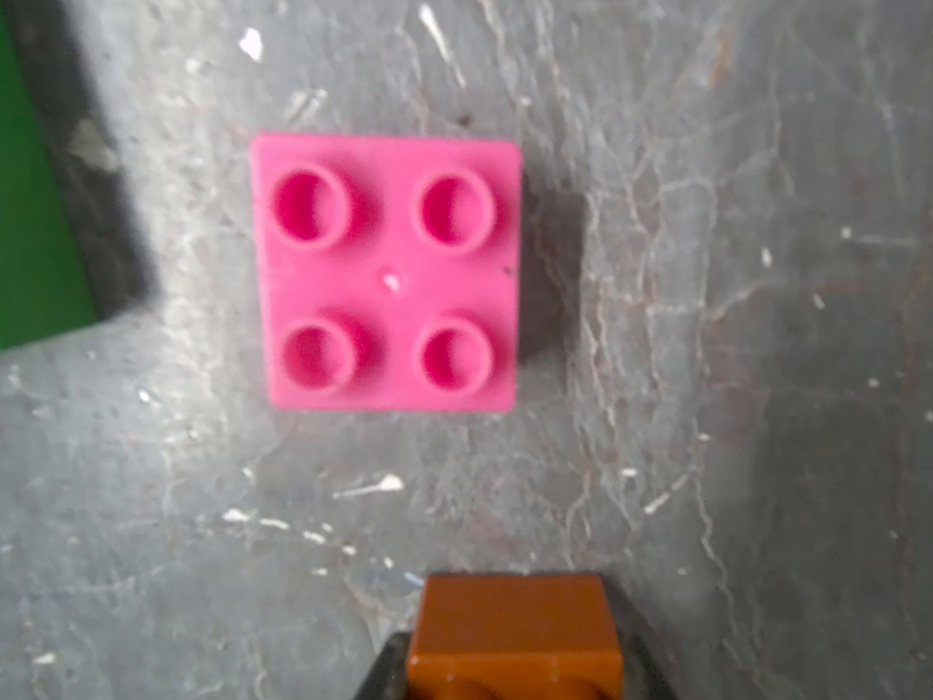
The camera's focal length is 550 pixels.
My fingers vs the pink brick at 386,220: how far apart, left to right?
Estimate: 1.7cm to the left.
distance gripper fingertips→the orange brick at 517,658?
I'd put it at 1.7cm.
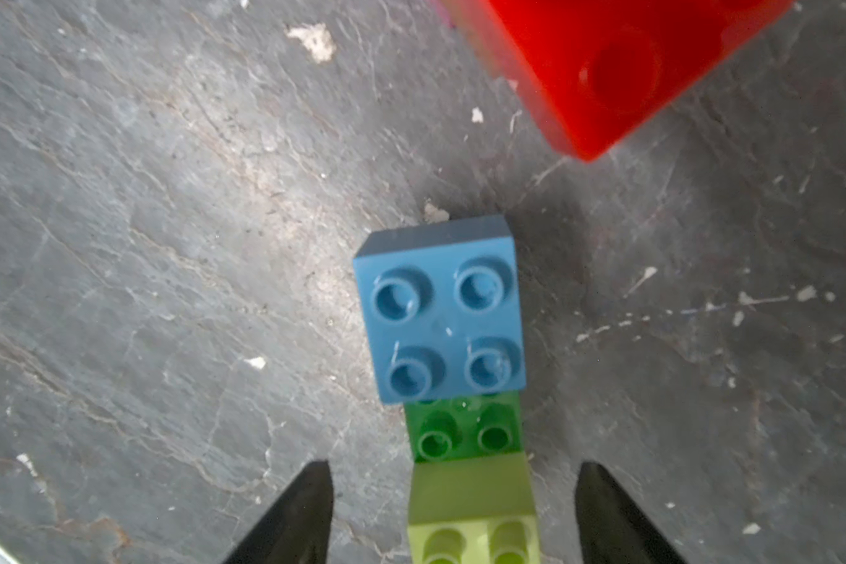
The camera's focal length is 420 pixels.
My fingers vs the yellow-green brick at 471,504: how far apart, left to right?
Estimate: 0.2cm to the right.
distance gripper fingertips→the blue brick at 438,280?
I'd put it at 4.6cm.
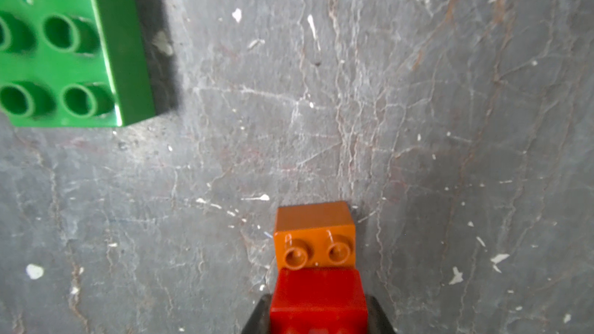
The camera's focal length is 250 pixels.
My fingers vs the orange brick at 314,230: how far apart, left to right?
Estimate: 0.4cm to the left.
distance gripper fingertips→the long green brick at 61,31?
I'd put it at 11.4cm.
